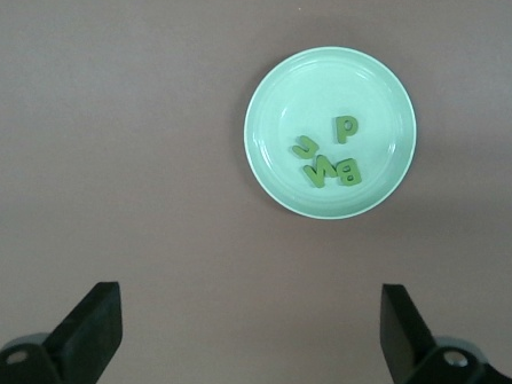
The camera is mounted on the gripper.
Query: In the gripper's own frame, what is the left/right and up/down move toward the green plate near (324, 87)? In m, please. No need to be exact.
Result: right: 0.06 metres; up: 0.09 metres
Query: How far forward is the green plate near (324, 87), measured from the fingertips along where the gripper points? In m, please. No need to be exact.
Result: about 0.38 metres
